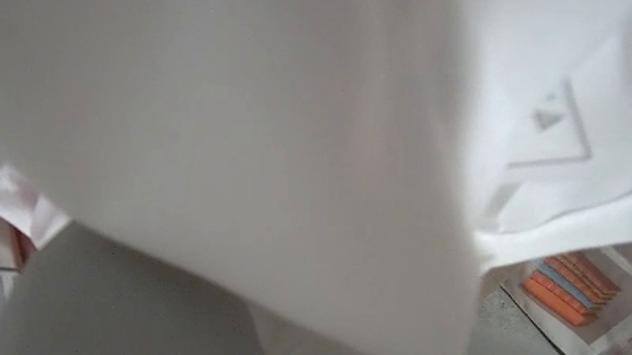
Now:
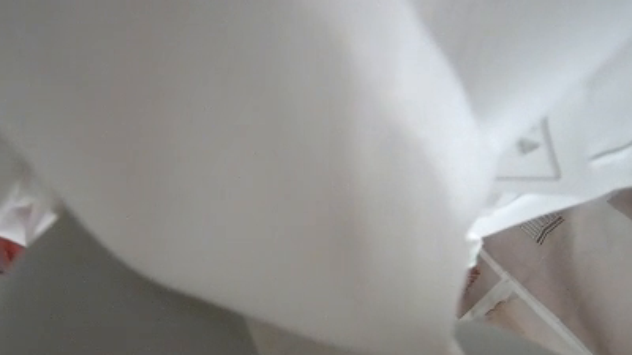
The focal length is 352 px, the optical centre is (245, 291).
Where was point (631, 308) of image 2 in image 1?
out of view
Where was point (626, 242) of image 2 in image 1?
out of view
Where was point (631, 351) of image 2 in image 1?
out of view
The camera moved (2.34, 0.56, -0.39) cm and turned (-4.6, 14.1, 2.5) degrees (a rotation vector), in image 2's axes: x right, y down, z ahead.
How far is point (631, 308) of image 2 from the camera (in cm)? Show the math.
In image 1: out of view, so can't triangulate
Estimated depth: about 47.4 cm
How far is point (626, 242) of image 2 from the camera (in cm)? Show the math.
In image 1: out of view, so can't triangulate
Estimated depth: about 44.8 cm
